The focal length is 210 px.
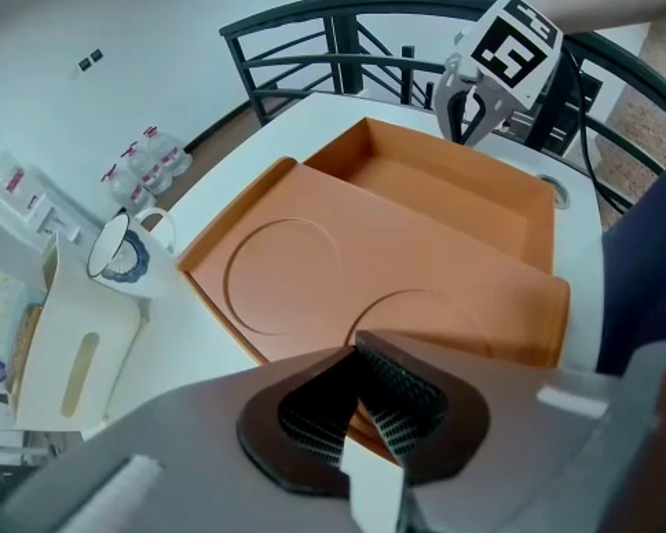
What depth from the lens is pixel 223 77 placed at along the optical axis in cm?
159.0

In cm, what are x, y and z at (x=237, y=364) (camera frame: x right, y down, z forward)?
(-9.4, 9.8, 19.2)

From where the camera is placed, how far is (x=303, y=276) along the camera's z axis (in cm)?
13.3

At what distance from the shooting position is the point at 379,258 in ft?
0.423

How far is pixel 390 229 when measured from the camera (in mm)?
135

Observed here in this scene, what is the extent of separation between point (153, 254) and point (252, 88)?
4.048 feet

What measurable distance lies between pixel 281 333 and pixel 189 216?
28.6 cm

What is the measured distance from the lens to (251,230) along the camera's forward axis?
0.154m

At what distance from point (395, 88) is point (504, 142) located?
2621mm

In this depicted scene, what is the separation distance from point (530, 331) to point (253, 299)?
0.171m

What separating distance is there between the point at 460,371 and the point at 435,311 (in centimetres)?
4.7

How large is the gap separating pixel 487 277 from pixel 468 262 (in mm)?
15

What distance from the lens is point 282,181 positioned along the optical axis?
0.171 meters

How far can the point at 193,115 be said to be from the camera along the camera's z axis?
5.480 ft

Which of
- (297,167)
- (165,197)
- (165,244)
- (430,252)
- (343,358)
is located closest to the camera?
(343,358)

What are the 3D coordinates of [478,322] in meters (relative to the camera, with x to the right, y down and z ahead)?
(0.081, 0.034, 0.102)

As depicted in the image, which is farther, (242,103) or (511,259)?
(242,103)

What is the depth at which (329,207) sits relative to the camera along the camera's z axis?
0.151 meters

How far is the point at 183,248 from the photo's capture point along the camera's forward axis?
26.6 cm

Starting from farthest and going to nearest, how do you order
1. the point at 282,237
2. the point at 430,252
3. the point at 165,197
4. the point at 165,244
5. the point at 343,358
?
the point at 165,197
the point at 165,244
the point at 282,237
the point at 430,252
the point at 343,358

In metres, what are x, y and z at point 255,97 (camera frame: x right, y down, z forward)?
(-0.474, -0.967, 0.939)

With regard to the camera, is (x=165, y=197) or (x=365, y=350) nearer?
(x=365, y=350)

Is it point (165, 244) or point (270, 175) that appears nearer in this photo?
point (270, 175)
